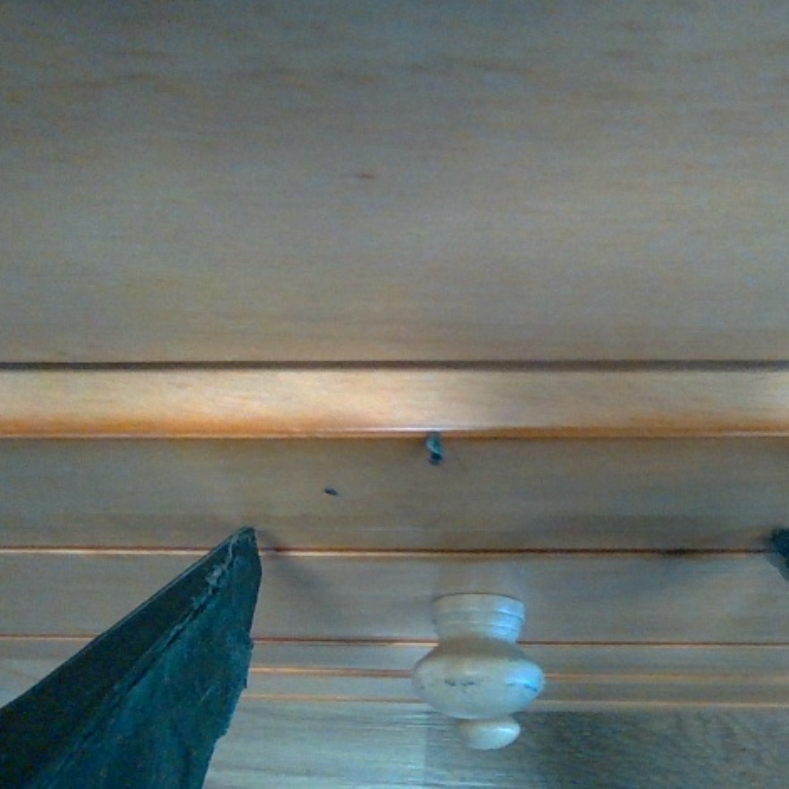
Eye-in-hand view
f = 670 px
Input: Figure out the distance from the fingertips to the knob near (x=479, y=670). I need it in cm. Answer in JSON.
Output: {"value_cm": 2.7}
